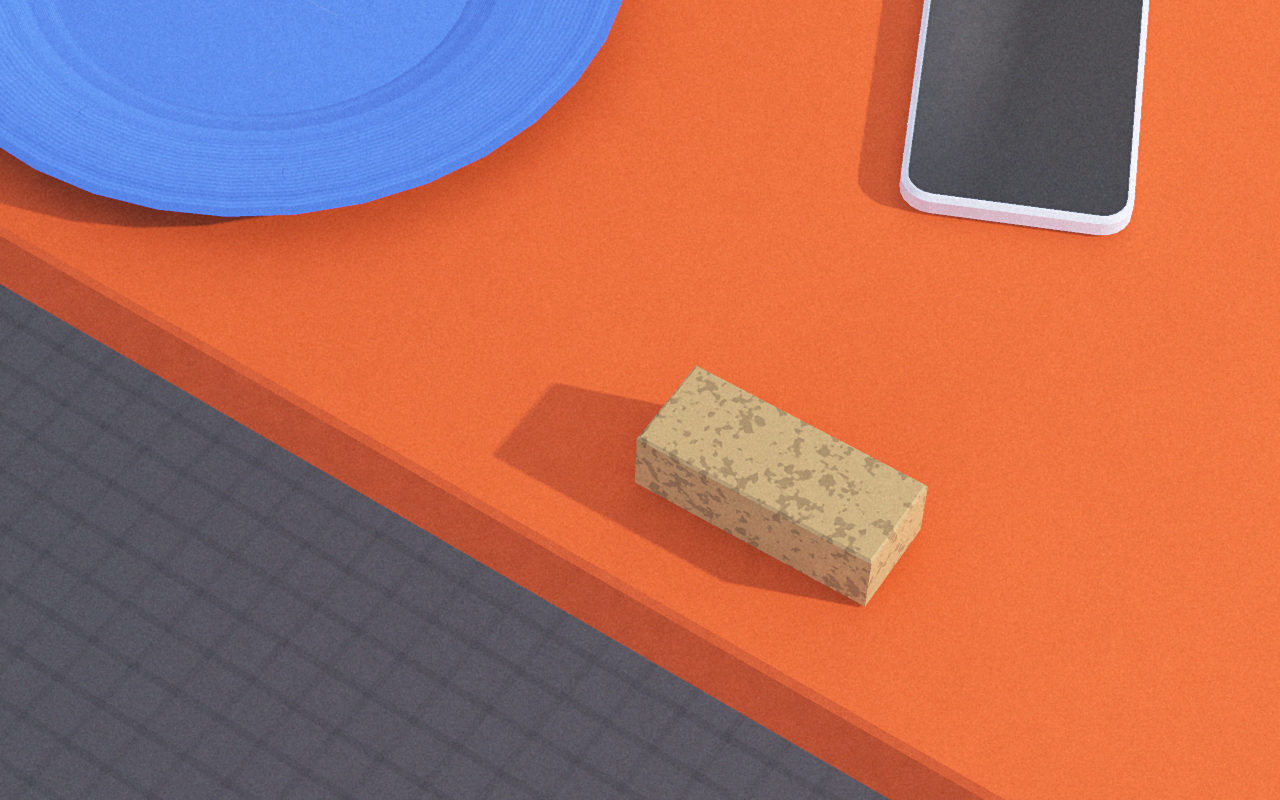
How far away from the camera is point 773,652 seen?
0.841 meters

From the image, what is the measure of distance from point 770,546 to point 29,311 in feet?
4.251

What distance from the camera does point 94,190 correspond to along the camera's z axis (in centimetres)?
91.4

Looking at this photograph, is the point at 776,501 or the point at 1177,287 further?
the point at 1177,287

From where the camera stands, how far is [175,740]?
1877 millimetres

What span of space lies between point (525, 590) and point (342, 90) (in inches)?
40.05

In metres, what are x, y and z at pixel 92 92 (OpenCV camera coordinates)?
(-0.166, -0.093, 0.945)

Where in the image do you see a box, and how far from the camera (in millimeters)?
[780, 484], 847 millimeters

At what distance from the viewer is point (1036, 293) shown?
91.8 centimetres

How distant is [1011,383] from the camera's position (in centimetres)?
89.8

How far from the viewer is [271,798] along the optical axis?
1.855 meters

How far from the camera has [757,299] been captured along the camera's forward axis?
0.914 m

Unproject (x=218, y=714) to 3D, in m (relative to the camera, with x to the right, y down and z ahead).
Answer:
(-0.255, 0.190, 1.889)

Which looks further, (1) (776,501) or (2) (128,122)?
(2) (128,122)

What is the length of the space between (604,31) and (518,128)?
4.8 centimetres

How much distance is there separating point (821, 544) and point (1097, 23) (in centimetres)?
22.6

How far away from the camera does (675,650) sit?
0.859m

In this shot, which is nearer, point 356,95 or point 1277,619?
point 1277,619
